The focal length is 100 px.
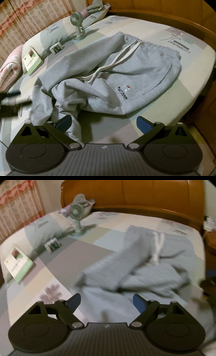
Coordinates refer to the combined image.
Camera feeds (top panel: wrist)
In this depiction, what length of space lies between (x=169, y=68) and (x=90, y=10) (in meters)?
1.013

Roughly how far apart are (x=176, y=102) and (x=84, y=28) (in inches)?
36.38

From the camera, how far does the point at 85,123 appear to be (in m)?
0.249

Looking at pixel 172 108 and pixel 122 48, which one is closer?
pixel 172 108

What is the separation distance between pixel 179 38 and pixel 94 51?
1.209ft

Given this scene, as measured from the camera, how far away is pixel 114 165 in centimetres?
4.0

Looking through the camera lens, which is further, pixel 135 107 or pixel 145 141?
pixel 135 107

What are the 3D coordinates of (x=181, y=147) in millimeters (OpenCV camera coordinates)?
(48, 34, 42)

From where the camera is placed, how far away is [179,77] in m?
0.219

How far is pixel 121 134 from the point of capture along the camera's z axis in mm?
205

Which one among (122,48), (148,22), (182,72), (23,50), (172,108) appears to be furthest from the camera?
(23,50)

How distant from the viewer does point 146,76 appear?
0.806 feet

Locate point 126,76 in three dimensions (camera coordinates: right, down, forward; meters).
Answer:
(0.061, -0.047, 0.277)

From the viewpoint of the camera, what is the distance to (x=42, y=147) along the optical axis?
4.7 centimetres

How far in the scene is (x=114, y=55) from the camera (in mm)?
310

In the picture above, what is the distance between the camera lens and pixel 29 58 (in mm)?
654

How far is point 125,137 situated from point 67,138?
0.165 meters
